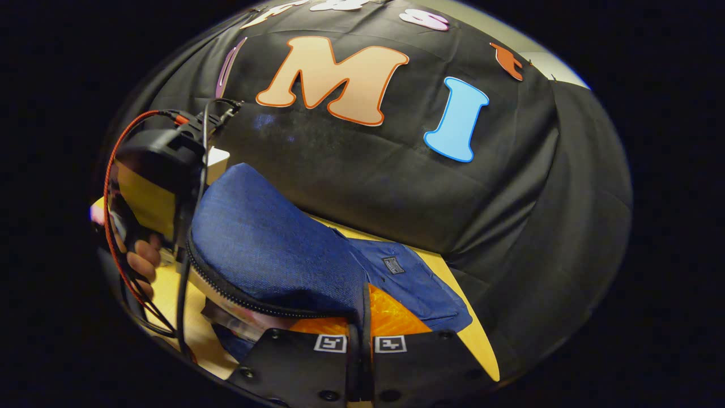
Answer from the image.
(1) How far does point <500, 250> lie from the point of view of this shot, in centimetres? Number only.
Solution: 53.9
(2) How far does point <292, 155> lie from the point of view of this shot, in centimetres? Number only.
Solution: 44.6
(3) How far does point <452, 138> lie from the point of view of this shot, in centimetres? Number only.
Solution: 41.9
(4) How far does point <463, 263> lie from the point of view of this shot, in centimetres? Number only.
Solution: 56.3
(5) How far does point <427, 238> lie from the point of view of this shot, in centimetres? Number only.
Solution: 52.8
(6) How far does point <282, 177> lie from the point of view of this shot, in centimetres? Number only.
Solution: 47.2
